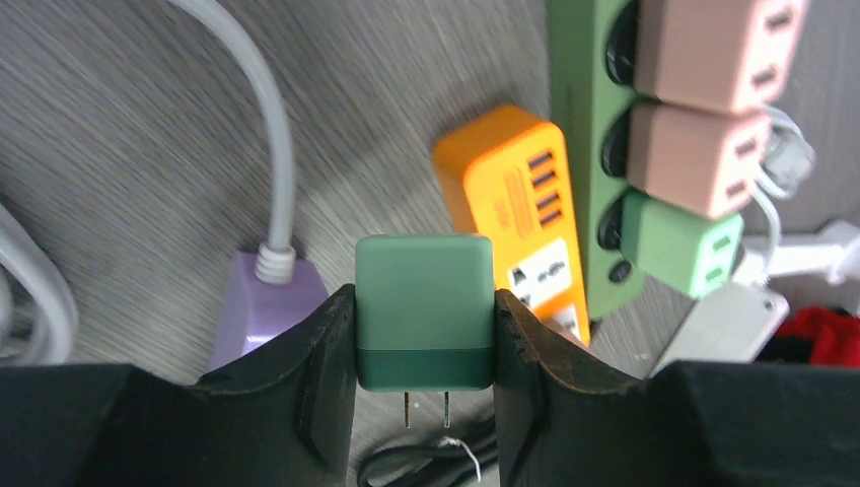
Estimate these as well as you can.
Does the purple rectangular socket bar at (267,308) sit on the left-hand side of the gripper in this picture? yes
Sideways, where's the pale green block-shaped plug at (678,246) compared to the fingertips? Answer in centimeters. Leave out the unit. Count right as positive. +11.6
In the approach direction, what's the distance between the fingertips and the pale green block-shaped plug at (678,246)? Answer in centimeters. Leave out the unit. 4.5
